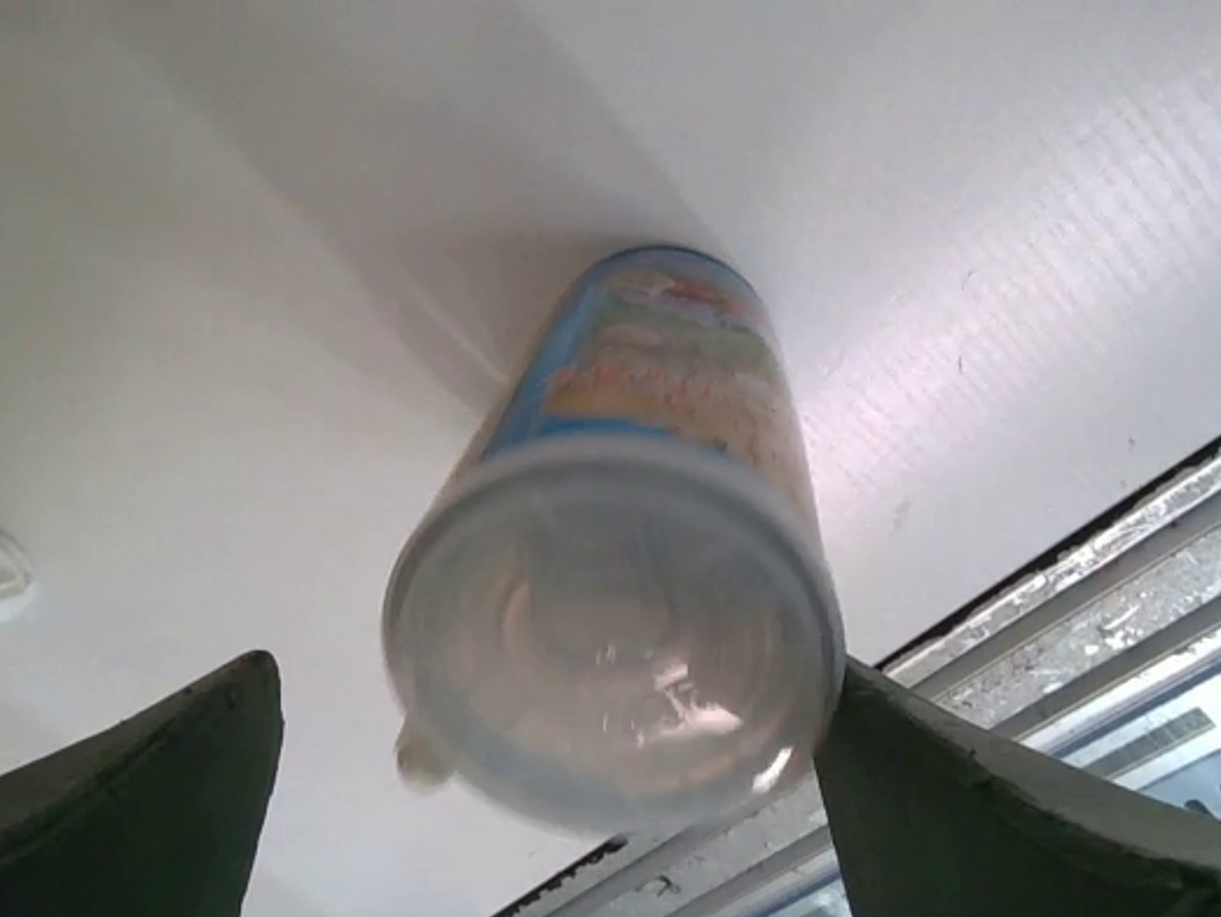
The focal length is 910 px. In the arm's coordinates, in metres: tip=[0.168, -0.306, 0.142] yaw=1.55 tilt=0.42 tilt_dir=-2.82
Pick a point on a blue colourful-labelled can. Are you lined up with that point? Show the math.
Blue colourful-labelled can: at (618, 597)
Spot straight below the gripper: (540, 676)
Offset right in the image ≈ 0.013 m
Offset up in the image ≈ 0.025 m
Image right, in the arm's axes = (cos(yaw), sin(yaw)) = (cos(1.55), sin(1.55)) = (0.021, 1.000)
Image up, in the arm's axes = (-sin(yaw), cos(yaw)) = (-1.000, 0.021)
Move = offset right × image right + offset up × image up = 0.013 × (0.021, 1.000) + 0.025 × (-1.000, 0.021) = (-0.025, 0.014) m
Goal = tip + move = (0.168, -0.306) + (-0.025, 0.014) = (0.143, -0.292) m
Distance to move = √((-0.025)² + 0.014²) = 0.029 m
Lined up (within 0.02 m)? 0.029 ≥ 0.02, so no
